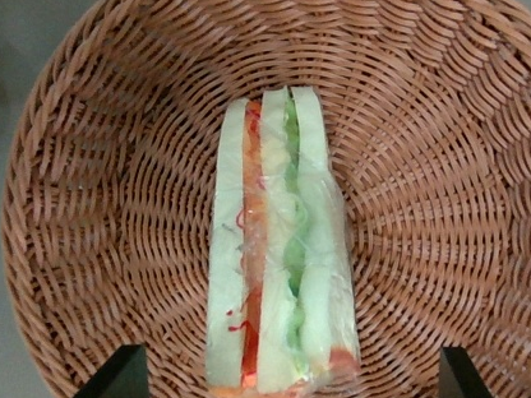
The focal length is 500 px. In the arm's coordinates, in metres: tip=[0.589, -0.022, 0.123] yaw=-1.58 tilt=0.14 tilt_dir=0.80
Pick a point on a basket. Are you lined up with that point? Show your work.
Basket: at (474, 162)
Going straight down, the gripper lands at: (303, 340)
Error right in the picture ~ 0.076 m
Error up in the picture ~ 0.062 m
Picture right, in the arm's axes = (cos(yaw), sin(yaw)) = (cos(-1.58), sin(-1.58)) = (-0.009, -1.000)
Picture up, in the arm's axes = (-sin(yaw), cos(yaw)) = (1.000, -0.009)
Move = error right * picture right + error up * picture up = 0.076 * (-0.009, -1.000) + 0.062 * (1.000, -0.009) = (0.061, -0.077) m
New position = tip + move = (0.589, -0.022) + (0.061, -0.077) = (0.650, -0.099) m
Distance to move = sqrt(0.061**2 + (-0.077)**2) = 0.098 m
Lined up (within 0.02 m)? 0.098 >= 0.02, so no
